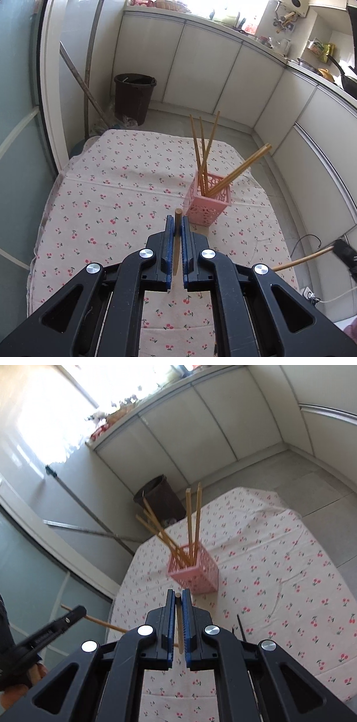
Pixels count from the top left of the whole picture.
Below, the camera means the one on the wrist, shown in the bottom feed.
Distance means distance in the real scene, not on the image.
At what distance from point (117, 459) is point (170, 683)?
1.304 m

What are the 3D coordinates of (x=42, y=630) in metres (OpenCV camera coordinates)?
(-0.147, 0.092, 0.136)

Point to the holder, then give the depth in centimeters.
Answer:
(193, 574), 34.7 centimeters

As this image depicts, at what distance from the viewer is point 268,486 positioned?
928 millimetres

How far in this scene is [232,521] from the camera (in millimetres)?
497

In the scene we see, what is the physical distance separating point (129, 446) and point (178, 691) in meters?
1.303

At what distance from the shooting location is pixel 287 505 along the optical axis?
2.501 ft

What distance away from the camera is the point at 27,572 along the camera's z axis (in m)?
0.375

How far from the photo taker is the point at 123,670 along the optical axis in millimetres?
46

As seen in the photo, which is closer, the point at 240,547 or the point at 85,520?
the point at 240,547

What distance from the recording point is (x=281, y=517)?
415 mm

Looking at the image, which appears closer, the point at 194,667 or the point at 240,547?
the point at 194,667

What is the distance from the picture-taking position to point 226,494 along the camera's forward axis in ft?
1.987

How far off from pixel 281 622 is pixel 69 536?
79.4cm

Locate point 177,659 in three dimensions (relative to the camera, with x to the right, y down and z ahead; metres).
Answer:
(-0.001, 0.241, 0.320)

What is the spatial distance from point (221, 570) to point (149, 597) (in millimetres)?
221

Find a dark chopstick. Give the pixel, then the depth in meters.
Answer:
(240,626), 0.299 meters

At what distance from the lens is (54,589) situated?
17.34 inches
